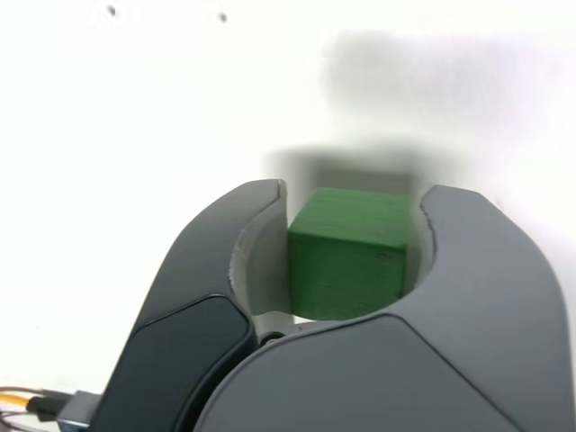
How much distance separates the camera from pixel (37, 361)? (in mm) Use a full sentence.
The distance from the camera to pixel (37, 361) is 328 mm.
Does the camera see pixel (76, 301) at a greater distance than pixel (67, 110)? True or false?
True.
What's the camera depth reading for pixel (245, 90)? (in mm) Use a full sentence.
Along the camera's viewing axis, pixel (245, 90) is 183 mm out.
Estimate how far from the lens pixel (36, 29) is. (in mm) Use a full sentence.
The range from the camera to pixel (36, 29) is 186 mm.
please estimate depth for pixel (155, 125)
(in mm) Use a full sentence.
The scene depth at pixel (155, 125) is 200 mm.
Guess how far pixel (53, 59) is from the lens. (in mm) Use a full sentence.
Pixel (53, 59) lies at roughly 192 mm from the camera.
